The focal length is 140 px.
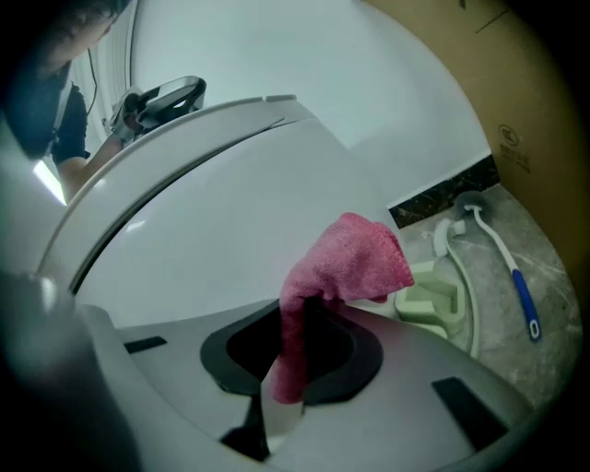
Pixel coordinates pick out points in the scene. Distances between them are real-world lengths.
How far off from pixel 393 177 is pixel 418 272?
29.8 cm

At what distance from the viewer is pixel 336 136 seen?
359 millimetres

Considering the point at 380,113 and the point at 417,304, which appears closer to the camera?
the point at 417,304

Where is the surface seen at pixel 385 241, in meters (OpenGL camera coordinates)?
(0.067, -0.007, -0.093)

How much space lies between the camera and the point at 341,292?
0.325 ft

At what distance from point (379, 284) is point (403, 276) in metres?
0.020

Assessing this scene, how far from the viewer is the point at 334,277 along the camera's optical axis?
96mm

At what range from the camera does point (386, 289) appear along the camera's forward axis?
9.4 cm

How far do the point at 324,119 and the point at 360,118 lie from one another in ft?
0.339

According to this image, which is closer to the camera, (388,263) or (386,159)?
(388,263)

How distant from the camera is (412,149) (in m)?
0.278

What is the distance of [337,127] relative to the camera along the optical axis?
34.0cm

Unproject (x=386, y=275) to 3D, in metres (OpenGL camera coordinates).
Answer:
(0.069, -0.033, -0.092)

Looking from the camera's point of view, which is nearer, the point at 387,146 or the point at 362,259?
the point at 362,259

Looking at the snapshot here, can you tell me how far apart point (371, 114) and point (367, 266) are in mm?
408

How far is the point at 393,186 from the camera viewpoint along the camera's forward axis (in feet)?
1.210

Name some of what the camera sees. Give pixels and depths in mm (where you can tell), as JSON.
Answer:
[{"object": "speckled stone floor", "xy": [498, 303]}, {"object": "fuzzy pink cloth", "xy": [345, 263], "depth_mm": 95}]

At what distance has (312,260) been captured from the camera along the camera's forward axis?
0.331ft
